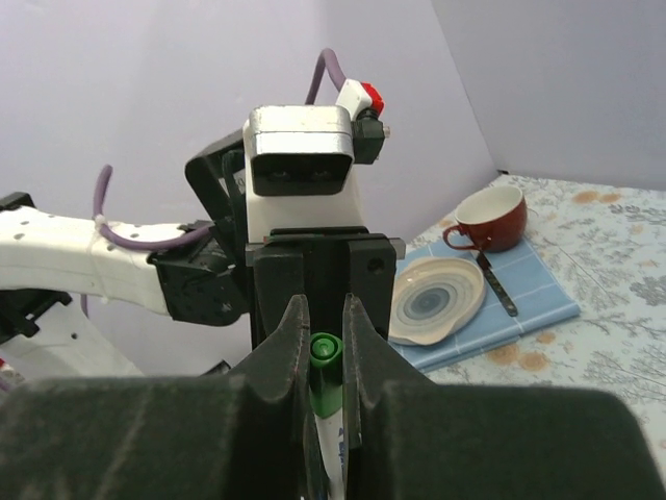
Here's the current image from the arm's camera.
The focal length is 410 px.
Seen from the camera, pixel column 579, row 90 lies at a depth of 0.636 m.
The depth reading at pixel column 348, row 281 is 0.189 m.
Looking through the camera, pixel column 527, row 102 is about 0.742 m away.
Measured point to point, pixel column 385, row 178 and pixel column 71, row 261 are 0.651 m apart.
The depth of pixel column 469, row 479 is 0.030 m.
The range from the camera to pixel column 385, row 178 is 0.863 m.
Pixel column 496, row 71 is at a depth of 0.758 m.
